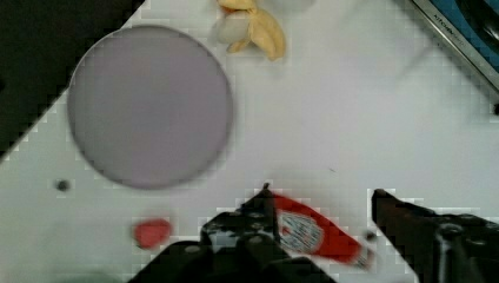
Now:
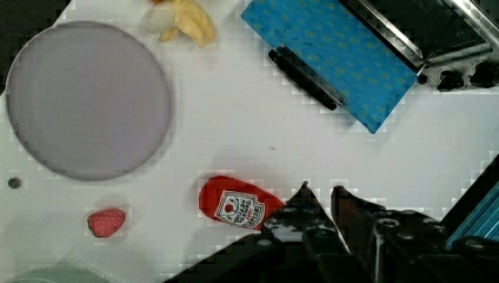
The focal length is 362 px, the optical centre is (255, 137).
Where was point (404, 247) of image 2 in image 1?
on the gripper
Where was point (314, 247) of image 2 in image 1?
on the gripper
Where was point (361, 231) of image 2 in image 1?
on the gripper
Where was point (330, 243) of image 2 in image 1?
on the gripper
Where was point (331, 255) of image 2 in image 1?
on the gripper
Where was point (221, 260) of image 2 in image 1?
on the gripper
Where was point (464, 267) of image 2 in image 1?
on the gripper
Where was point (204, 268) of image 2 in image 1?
on the gripper
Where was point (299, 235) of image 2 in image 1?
on the gripper
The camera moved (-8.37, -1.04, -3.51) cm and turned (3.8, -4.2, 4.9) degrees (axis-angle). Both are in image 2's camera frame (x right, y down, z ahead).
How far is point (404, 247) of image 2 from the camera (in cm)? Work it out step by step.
In image 1: it moves with the camera, so can't triangulate
Estimated depth ≈ 11.6 cm
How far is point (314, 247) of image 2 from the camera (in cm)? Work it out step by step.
In image 1: it moves with the camera, so can't triangulate
Estimated depth ≈ 10.4 cm
